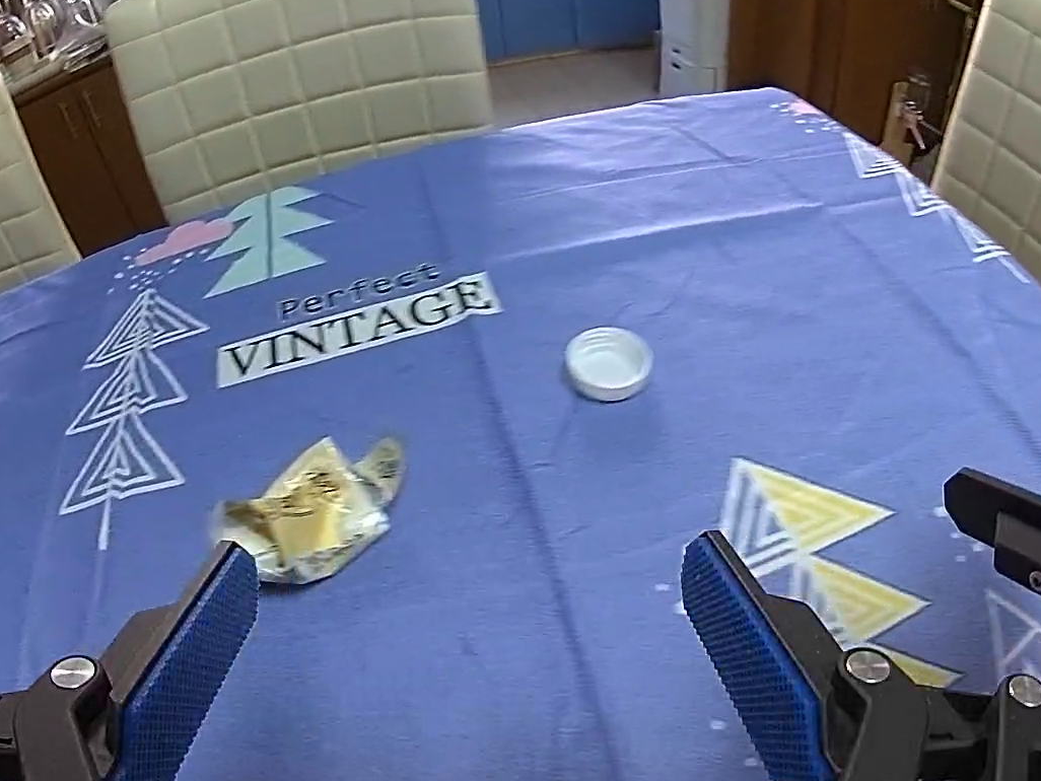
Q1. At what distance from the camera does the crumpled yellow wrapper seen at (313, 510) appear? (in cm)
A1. The crumpled yellow wrapper seen at (313, 510) sits about 25.4 cm away.

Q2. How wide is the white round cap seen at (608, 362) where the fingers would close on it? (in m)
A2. Best guess: 0.044 m.

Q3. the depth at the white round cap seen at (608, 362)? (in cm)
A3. About 30.1 cm from the camera.

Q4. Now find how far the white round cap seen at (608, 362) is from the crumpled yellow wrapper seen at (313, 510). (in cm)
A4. Roughly 15.5 cm.

